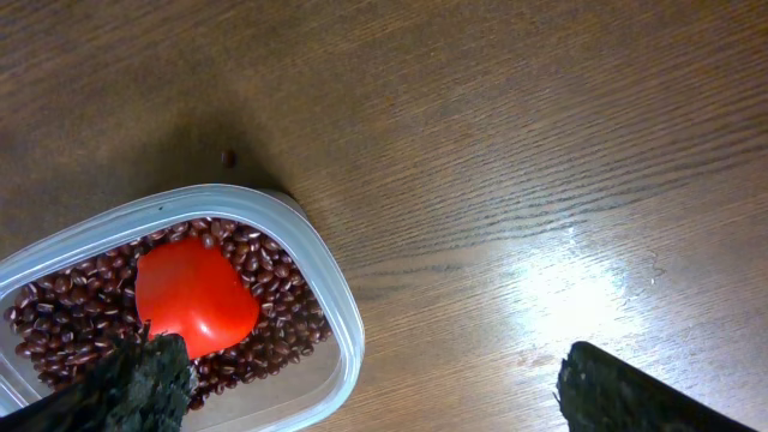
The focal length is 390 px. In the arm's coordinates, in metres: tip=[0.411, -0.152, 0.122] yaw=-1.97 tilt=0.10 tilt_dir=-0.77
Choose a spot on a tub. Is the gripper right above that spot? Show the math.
Tub: at (330, 282)
Where the gripper would land: (373, 202)
Offset right in the image ≈ -0.017 m
Offset up in the image ≈ -0.011 m
Image right, in the arm's axes = (cos(yaw), sin(yaw)) = (cos(-1.97), sin(-1.97)) = (-0.389, -0.921)
Image up, in the arm's axes = (-sin(yaw), cos(yaw)) = (0.921, -0.389)
Move = offset right · image right + offset up · image up = -0.017 · (-0.389, -0.921) + (-0.011) · (0.921, -0.389) = (-0.004, 0.020) m
Goal = tip + move = (0.411, -0.152) + (-0.004, 0.020) = (0.407, -0.132) m
Distance to move = √((-0.004)² + 0.020²) = 0.02040 m
Lined up (within 0.02 m)? 0.02040 ≥ 0.02, so no
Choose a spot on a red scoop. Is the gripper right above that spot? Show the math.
Red scoop: at (193, 294)
Where the gripper would land: (373, 202)
Offset right in the image ≈ -0.079 m
Offset up in the image ≈ -0.024 m
Image right, in the arm's axes = (cos(yaw), sin(yaw)) = (cos(-1.97), sin(-1.97)) = (-0.389, -0.921)
Image up, in the arm's axes = (-sin(yaw), cos(yaw)) = (0.921, -0.389)
Move = offset right · image right + offset up · image up = -0.079 · (-0.389, -0.921) + (-0.024) · (0.921, -0.389) = (0.009, 0.082) m
Goal = tip + move = (0.411, -0.152) + (0.009, 0.082) = (0.420, -0.070) m
Distance to move = √(0.009² + 0.082²) = 0.082 m
Lined up (within 0.02 m)? 0.082 ≥ 0.02, so no
